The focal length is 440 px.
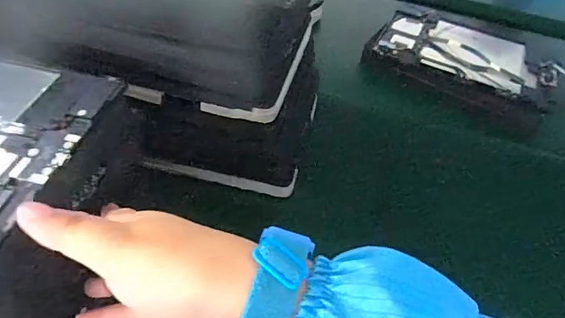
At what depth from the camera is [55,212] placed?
216 millimetres

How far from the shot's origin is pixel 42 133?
0.269 metres

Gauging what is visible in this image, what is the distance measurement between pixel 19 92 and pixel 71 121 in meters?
0.058

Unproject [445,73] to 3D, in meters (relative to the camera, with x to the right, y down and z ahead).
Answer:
(0.217, -0.114, 0.556)

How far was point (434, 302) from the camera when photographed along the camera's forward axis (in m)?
0.197

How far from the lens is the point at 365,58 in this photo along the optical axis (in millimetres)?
583

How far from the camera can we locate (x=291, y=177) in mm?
433

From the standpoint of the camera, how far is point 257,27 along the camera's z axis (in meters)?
0.362

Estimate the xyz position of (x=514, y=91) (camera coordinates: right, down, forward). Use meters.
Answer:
(0.301, -0.087, 0.540)

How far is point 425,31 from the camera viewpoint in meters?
0.618

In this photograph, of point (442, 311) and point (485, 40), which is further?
point (485, 40)

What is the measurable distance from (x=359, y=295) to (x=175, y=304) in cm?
8.0

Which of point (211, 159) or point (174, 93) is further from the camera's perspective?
point (211, 159)

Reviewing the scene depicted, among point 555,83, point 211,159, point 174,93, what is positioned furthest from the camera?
point 555,83

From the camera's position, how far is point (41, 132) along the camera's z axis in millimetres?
270

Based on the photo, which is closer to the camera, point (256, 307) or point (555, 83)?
point (256, 307)

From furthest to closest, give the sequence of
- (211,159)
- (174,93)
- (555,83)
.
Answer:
(555,83) → (211,159) → (174,93)

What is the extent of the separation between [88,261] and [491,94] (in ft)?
1.606

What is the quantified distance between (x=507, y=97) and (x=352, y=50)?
0.699ft

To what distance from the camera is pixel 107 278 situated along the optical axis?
0.203 metres

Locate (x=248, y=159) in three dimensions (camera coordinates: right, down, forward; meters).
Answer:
(-0.030, -0.001, 0.424)

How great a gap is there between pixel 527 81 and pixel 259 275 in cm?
51.2

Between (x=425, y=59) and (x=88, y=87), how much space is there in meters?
0.434
